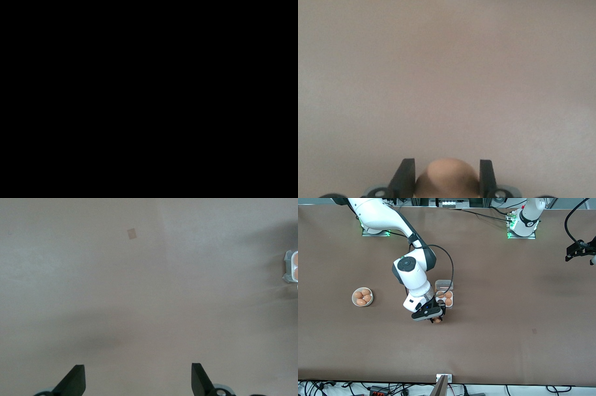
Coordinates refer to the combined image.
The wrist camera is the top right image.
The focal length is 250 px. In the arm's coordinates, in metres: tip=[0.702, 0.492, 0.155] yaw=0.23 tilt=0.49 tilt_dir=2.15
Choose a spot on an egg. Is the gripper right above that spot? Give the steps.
Egg: pixel (447, 191)
Going straight down, the gripper lands at: (448, 175)
Gap right in the image ≈ 0.002 m
Gap up in the image ≈ -0.010 m
Image right, in the arm's axes = (cos(yaw), sin(yaw)) = (cos(0.23), sin(0.23)) = (0.974, 0.228)
Image up, in the arm's axes = (-sin(yaw), cos(yaw)) = (-0.228, 0.974)
Move = gap right × image right + gap up × image up = 0.002 × (0.974, 0.228) + (-0.010) × (-0.228, 0.974) = (0.004, -0.009) m
New position = tip + move = (0.702, 0.492) + (0.004, -0.009) = (0.706, 0.483) m
Length of the move = √(0.004² + (-0.009)²) = 0.010 m
Lined up (within 0.02 m)? 0.010 < 0.02, so yes
